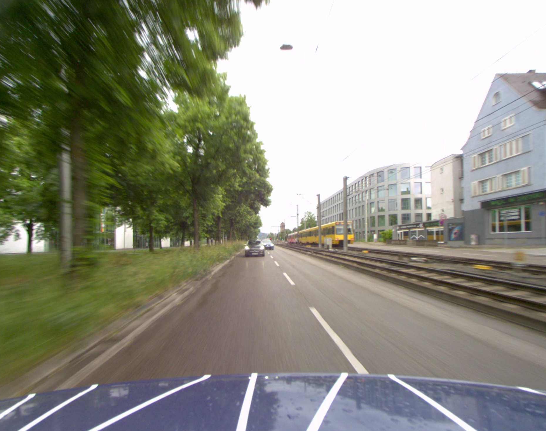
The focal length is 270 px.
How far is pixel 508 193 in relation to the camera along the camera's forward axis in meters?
28.4

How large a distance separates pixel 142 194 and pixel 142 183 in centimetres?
251

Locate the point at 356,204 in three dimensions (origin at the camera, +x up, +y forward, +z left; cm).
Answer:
(292, 7967, -2380)

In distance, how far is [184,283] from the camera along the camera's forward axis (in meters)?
8.54

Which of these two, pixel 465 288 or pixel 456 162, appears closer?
pixel 465 288

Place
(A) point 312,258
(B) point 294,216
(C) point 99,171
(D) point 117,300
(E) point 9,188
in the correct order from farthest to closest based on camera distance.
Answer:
(B) point 294,216, (A) point 312,258, (E) point 9,188, (C) point 99,171, (D) point 117,300

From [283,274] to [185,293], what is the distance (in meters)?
5.23

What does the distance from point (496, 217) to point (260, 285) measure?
3186 cm

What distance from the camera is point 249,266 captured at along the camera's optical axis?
15.0m

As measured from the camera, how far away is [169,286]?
7091mm

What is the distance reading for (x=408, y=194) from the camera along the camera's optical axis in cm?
6337

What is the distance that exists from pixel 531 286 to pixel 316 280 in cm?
622

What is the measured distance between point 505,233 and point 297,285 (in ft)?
96.6

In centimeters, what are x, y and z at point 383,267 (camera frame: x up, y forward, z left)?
(-266, 1371, -552)

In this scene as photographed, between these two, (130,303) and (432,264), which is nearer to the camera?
(130,303)

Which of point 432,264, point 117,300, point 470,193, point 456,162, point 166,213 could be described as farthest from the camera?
point 456,162

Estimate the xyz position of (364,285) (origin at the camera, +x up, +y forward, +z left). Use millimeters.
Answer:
(-2346, 8873, -2993)

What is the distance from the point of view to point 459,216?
40.0 metres

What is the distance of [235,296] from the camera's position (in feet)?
24.7

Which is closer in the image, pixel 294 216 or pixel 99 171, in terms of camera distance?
pixel 99 171

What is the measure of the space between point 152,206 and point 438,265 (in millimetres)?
16649

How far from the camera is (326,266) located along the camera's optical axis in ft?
47.9

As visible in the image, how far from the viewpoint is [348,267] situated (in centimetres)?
1259
